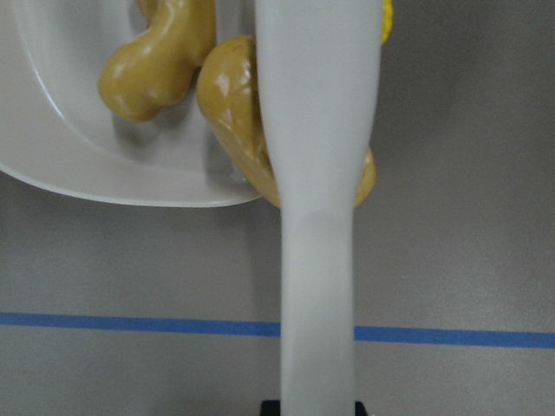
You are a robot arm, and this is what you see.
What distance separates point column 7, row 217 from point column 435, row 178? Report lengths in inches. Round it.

roughly 11 inches

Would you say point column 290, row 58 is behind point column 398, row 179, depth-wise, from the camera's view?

no

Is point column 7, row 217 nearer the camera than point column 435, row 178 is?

no

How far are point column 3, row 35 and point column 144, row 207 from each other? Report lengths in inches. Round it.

roughly 5 inches

